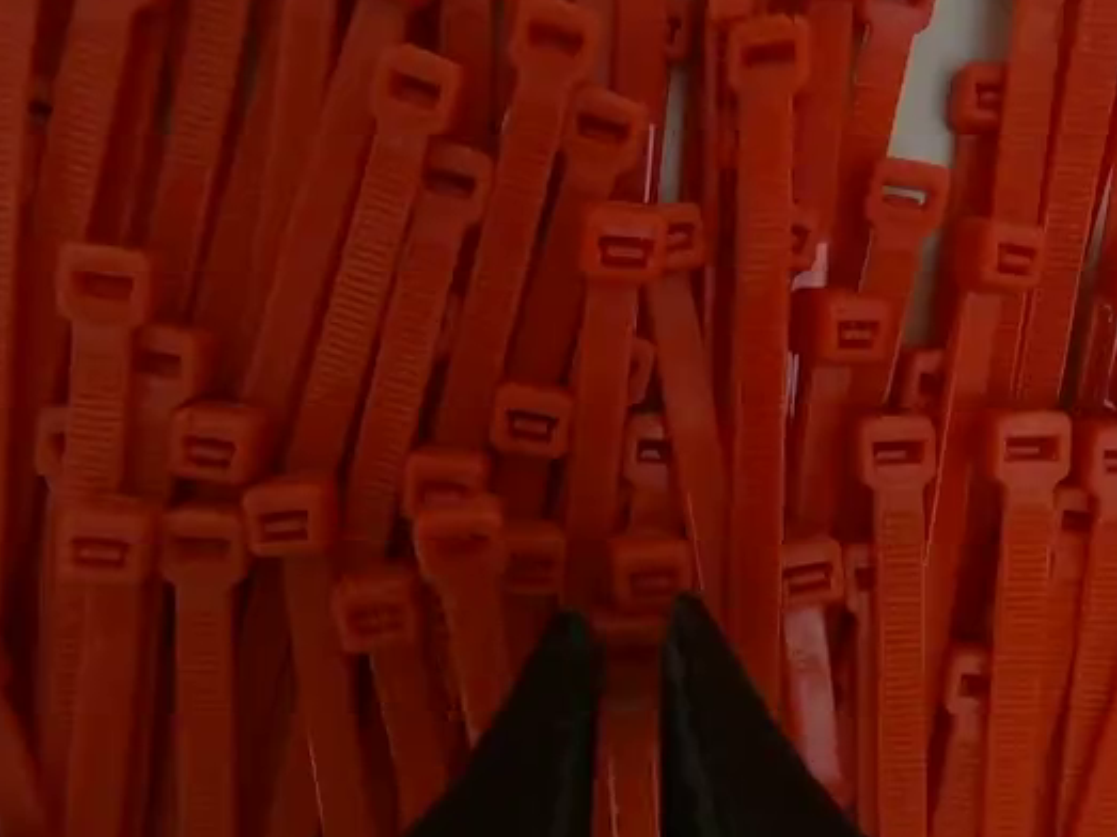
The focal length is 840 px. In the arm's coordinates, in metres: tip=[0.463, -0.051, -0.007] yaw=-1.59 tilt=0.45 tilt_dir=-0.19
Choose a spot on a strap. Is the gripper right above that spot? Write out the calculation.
Strap: pixel (769, 48)
Where the gripper would land: (627, 640)
Gap right in the picture: about 0.017 m
Gap up in the picture: about 0.068 m
Picture right, in the arm's axes = (cos(yaw), sin(yaw)) = (cos(-1.59), sin(-1.59)) = (-0.019, -1.000)
Picture up, in the arm's axes = (-sin(yaw), cos(yaw)) = (1.000, -0.019)
Move = gap right * picture right + gap up * picture up = 0.017 * (-0.019, -1.000) + 0.068 * (1.000, -0.019) = (0.068, -0.018) m
Goal = tip + move = (0.463, -0.051) + (0.068, -0.018) = (0.531, -0.069) m
Distance to move = sqrt(0.068^2 + (-0.018)^2) = 0.070 m
Lined up (within 0.02 m)? 0.070 >= 0.02, so no
